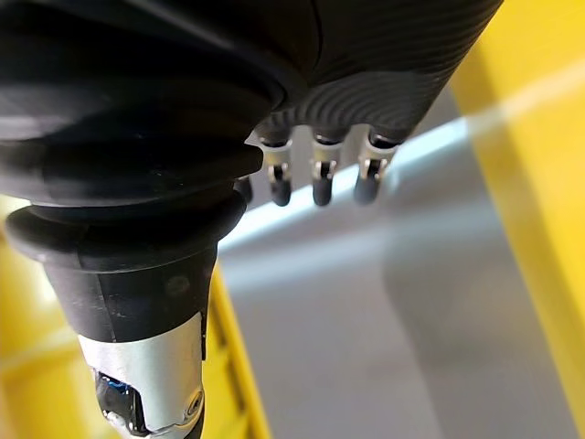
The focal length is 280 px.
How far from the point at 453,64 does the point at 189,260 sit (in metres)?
0.09

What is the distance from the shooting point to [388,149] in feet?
0.48

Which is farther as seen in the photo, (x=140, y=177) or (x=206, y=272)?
(x=206, y=272)

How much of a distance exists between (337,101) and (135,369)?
0.10m

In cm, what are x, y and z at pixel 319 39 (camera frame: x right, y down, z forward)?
(0.8, -4.4, 6.4)

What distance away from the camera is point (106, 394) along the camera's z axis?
7.5 centimetres

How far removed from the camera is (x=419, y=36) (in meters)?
0.07

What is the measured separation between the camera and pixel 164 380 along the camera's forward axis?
81mm

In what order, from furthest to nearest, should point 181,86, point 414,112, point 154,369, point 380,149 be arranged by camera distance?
1. point 380,149
2. point 414,112
3. point 154,369
4. point 181,86

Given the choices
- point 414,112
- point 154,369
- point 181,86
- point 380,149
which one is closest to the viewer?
point 181,86

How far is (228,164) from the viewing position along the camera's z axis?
67 mm

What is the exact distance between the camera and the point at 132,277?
65mm

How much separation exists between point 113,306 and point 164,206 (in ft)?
0.09

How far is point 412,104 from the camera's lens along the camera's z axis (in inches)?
4.01

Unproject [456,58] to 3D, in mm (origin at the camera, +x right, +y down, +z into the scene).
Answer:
(49, -49, 79)

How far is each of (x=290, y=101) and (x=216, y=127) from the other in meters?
0.02

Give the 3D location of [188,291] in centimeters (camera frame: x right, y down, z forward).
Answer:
(-2.6, 1.6, 7.5)

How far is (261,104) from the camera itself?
2.75 inches

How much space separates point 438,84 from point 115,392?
133 millimetres

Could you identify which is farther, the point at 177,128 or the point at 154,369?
the point at 154,369

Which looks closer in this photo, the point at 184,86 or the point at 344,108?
the point at 184,86

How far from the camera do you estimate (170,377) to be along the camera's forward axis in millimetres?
81

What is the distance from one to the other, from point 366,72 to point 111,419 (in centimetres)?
12.4
